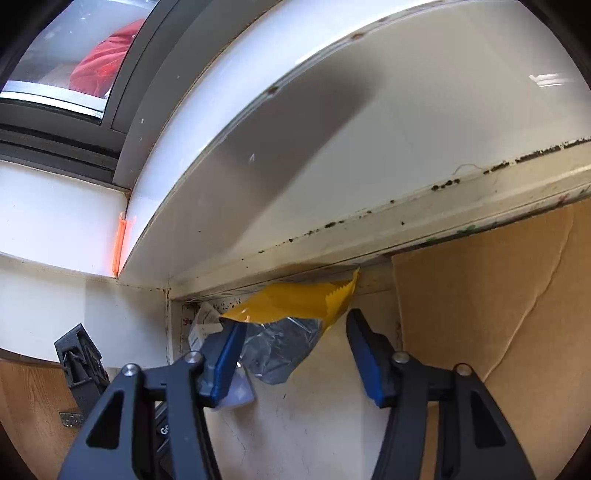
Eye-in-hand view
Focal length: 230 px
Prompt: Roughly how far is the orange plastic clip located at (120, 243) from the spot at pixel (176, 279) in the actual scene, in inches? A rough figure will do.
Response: Close to 3 in.

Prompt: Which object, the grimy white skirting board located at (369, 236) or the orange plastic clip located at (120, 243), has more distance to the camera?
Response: That would be the orange plastic clip.

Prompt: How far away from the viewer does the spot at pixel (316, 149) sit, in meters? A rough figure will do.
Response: Depth: 0.06 m.

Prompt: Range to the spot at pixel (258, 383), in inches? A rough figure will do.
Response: It's about 7 in away.

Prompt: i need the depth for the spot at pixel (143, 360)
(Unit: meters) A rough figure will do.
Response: I'd estimate 0.21 m.

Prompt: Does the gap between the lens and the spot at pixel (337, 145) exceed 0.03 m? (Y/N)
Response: Y

